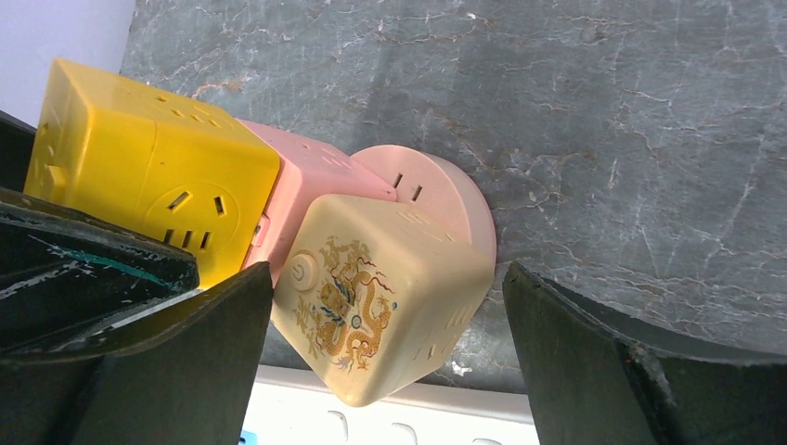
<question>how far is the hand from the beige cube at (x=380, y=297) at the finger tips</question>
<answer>My estimate: 1.1 in.</answer>
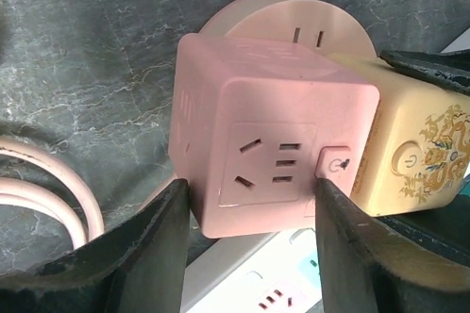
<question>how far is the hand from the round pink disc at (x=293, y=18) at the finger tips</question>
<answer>My estimate: 3.2 in.</answer>
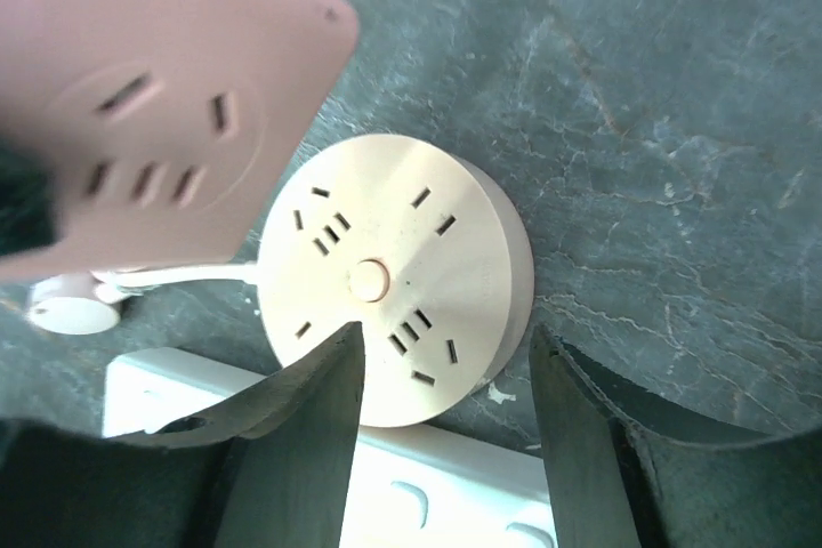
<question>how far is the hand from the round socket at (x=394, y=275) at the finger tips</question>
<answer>My estimate: 1.1 in.</answer>
